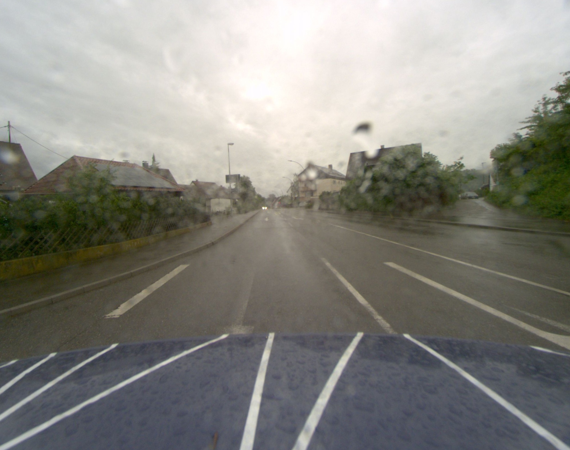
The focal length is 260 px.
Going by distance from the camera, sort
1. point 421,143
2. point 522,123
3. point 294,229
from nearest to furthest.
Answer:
point 294,229 → point 522,123 → point 421,143

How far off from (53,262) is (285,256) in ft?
19.3

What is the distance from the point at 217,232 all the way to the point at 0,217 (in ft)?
27.6

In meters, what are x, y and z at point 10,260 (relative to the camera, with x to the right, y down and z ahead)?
(-5.90, 0.75, 5.42)

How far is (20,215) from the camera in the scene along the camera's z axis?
5.61 meters

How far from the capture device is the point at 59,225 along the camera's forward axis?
21.0 ft

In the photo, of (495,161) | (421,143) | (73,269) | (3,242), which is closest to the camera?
(3,242)

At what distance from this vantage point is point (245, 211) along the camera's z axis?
38926 mm

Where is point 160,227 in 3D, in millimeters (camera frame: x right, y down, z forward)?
(-5060, 98, 10424)

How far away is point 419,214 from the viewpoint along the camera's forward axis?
20824mm

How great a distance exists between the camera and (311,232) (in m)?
13.5

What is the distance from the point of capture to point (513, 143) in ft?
79.6

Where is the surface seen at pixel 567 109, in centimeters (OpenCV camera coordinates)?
(1344, -555, 1272)

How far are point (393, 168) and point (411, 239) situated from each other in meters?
12.3

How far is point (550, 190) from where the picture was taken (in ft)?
47.9

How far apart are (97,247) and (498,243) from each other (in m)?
12.6

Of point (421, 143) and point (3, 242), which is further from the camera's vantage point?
point (421, 143)

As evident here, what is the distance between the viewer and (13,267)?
5.46 metres

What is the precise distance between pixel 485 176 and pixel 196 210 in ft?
159

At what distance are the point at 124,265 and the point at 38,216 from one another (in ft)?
7.30

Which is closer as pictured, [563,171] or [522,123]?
[563,171]

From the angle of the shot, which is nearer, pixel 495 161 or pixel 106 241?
pixel 106 241

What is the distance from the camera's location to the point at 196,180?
71.1m
